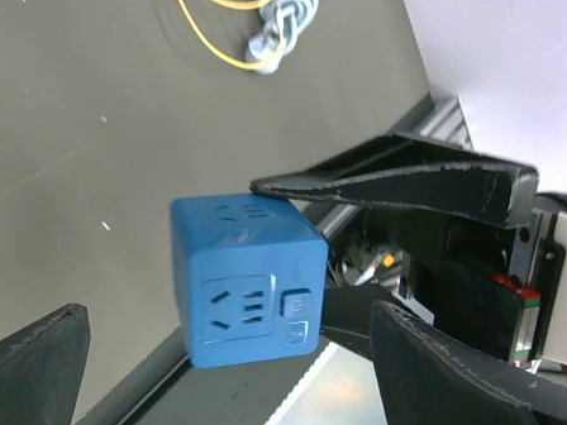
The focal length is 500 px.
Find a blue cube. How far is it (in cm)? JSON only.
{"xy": [249, 257], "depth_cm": 19.9}
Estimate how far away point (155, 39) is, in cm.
44.5
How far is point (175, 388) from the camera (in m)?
0.465
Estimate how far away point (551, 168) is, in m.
0.749
